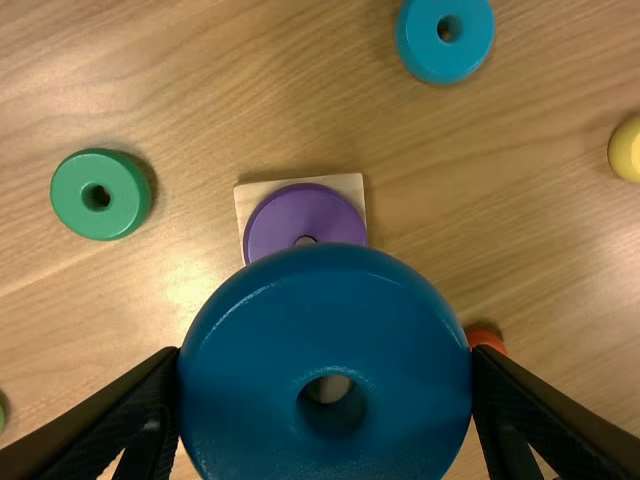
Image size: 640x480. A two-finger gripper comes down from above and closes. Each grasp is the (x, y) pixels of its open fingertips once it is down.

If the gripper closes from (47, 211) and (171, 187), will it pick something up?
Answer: Yes

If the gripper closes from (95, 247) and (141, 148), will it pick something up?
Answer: Yes

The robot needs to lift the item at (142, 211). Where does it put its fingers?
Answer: [[86, 133], [127, 251]]

